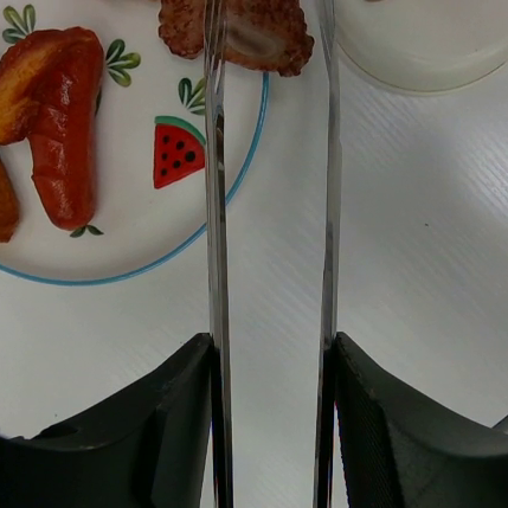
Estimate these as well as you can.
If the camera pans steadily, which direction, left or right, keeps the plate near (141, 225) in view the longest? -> left
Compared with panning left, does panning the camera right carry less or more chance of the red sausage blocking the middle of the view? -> less
